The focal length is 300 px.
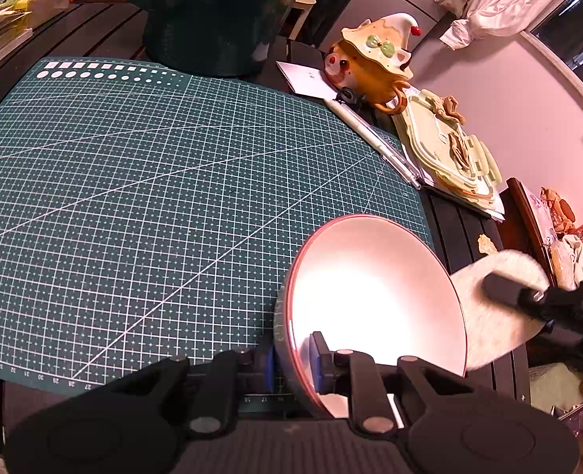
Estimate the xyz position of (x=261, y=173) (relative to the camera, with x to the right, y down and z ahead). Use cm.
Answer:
(-2.3, -4.9, 22.7)

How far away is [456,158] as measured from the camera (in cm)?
35.3

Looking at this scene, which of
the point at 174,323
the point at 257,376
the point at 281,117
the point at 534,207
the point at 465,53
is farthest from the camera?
the point at 465,53

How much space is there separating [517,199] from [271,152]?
74.2 cm

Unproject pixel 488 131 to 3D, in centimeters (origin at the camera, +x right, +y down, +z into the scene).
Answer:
(91.9, -52.8, 110.5)

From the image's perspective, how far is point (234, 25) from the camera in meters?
0.227

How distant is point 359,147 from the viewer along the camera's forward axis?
0.303 metres

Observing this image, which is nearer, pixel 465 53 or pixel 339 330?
pixel 339 330

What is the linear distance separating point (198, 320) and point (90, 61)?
290 millimetres

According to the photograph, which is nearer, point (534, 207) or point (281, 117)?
point (281, 117)

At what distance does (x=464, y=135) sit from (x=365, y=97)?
21.6 cm

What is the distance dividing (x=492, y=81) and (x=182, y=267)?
1.556 meters

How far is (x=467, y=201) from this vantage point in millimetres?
349

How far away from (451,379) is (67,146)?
26.2 cm

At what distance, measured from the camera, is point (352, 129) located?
0.316 metres

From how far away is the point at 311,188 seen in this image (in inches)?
9.50

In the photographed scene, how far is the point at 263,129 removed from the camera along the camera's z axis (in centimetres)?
25.5

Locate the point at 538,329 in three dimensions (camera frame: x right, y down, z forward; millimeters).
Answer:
(165, 56, 137)

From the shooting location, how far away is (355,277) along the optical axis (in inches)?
6.55

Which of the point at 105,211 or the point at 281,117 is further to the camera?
the point at 281,117

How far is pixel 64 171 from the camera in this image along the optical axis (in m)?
0.158

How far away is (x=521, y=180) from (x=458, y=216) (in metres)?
1.037

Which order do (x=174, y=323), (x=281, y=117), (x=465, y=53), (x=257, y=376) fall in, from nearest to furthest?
(x=257, y=376), (x=174, y=323), (x=281, y=117), (x=465, y=53)
